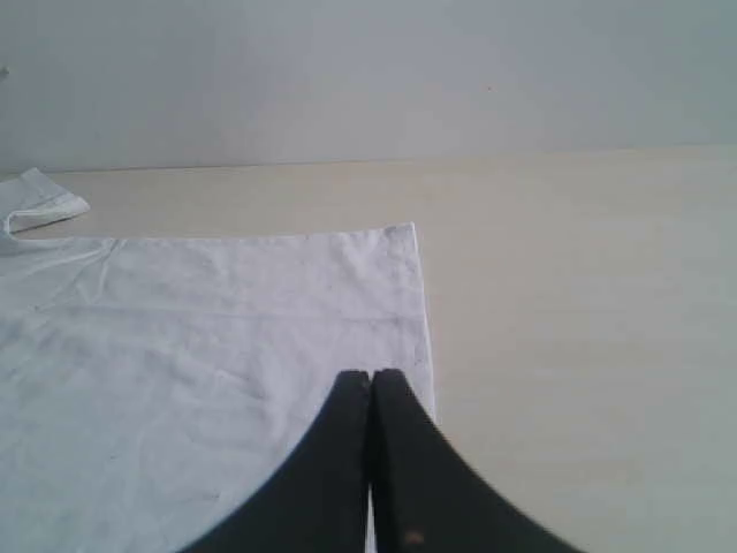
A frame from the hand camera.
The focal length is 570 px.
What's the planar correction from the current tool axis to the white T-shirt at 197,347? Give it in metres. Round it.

You'd move 0.12 m left and 0.13 m down.

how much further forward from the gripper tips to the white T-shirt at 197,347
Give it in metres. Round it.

I'd say 0.26 m.

